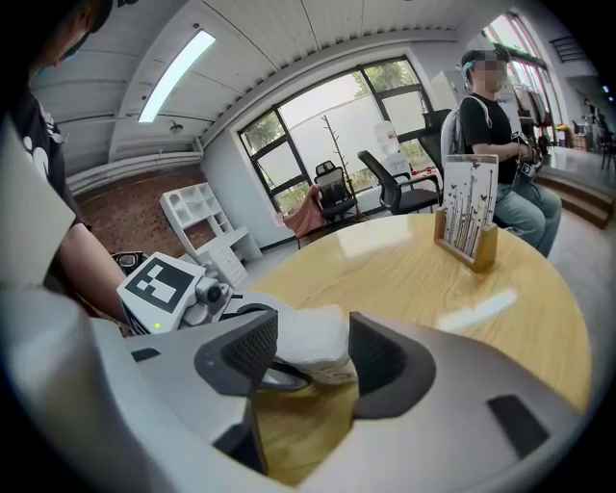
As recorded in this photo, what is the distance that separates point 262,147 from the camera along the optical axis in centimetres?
255.9

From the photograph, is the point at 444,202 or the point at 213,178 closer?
the point at 444,202

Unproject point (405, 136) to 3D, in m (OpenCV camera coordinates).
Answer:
(1.609, -1.852, 1.940)

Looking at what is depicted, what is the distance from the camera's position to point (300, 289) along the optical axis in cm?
29.4

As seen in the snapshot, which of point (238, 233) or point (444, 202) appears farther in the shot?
point (238, 233)

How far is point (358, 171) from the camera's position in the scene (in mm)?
2411

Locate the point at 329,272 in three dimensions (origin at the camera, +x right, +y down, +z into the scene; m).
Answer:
(0.034, 0.064, 0.298)

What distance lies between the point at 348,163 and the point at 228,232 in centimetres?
275.6

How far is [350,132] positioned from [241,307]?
289.0 centimetres

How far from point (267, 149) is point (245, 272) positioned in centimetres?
241.9

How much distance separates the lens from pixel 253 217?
2.979 meters

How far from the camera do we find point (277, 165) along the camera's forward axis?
267.4 centimetres

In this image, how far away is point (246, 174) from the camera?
2588 mm

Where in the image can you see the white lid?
(314, 337)

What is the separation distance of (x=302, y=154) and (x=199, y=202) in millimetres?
2160

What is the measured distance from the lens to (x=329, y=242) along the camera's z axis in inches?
16.77

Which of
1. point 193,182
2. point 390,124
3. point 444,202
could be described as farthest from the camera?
point 193,182

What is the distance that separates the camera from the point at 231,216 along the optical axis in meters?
3.059
